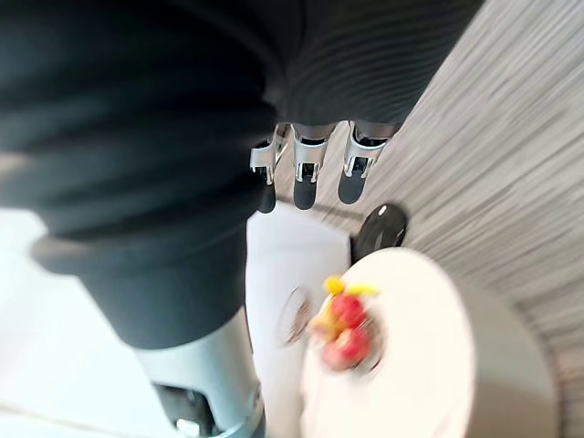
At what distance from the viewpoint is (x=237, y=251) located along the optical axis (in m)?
0.070

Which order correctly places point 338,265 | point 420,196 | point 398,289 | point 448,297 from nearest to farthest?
point 448,297 < point 398,289 < point 420,196 < point 338,265

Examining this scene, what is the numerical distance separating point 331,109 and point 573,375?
0.744 m

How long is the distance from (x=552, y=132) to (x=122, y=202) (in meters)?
1.049

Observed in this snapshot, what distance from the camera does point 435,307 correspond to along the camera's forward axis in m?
0.529

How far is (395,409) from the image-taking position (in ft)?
1.667

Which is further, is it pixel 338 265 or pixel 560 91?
pixel 338 265

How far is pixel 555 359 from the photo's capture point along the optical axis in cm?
54.0

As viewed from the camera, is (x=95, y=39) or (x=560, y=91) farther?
(x=560, y=91)

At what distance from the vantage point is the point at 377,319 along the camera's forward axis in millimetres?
644

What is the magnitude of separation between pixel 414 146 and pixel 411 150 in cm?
2.7

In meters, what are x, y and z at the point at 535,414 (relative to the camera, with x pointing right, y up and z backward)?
(0.450, -0.331, -0.486)

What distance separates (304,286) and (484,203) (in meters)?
0.712

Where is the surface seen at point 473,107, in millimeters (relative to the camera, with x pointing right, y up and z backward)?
(725, 479, -1064)

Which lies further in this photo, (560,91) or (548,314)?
(560,91)

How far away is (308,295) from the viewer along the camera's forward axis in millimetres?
1171

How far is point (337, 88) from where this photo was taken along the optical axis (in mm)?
70

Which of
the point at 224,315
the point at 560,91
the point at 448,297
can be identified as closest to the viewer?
the point at 224,315

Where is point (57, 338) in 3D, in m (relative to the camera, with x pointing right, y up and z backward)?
(-0.612, -0.290, -0.735)

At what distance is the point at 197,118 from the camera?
5.2 cm

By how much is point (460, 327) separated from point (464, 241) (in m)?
0.455

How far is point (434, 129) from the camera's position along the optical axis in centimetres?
124.3

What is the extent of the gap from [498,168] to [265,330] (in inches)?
36.65
